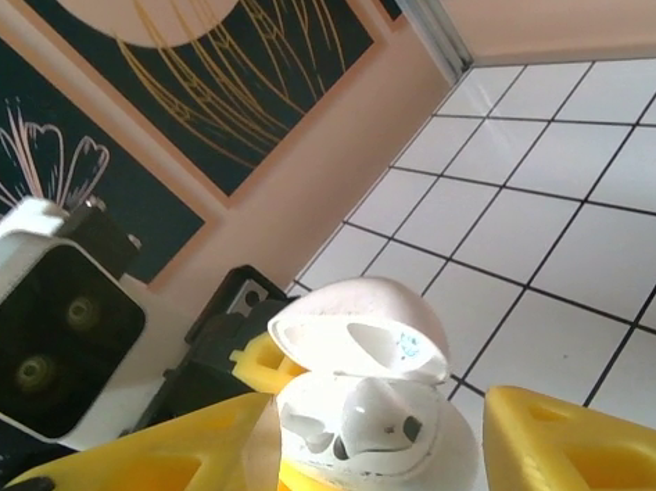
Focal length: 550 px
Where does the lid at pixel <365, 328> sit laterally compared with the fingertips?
Left by 0.1 in
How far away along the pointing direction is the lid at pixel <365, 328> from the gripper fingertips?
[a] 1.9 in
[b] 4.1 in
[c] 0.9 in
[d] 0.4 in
c
